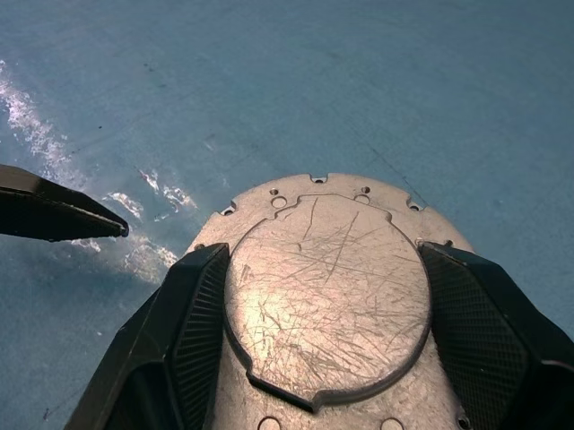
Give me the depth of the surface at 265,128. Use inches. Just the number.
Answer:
8.3
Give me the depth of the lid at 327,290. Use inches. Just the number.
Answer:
3.7
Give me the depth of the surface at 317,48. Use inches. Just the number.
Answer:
10.0
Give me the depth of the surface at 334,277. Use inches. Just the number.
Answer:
3.8
